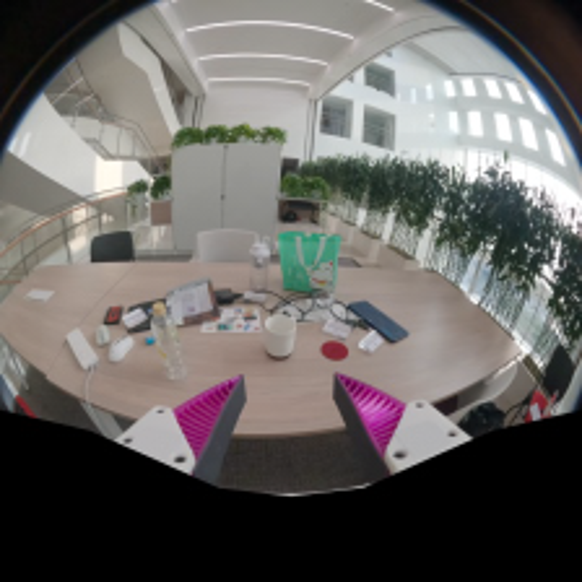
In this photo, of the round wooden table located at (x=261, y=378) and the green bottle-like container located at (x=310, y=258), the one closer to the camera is the round wooden table.
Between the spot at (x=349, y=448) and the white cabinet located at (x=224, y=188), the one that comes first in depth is the spot at (x=349, y=448).
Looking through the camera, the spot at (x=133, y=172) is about 13 feet away.
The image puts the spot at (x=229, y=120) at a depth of 19 feet.
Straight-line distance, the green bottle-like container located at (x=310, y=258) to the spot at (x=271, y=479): 4 feet.
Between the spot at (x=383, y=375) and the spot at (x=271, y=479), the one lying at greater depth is the spot at (x=271, y=479).
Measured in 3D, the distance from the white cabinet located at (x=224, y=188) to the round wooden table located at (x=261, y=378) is 10 feet.
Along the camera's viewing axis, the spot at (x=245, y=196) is 10 feet out.
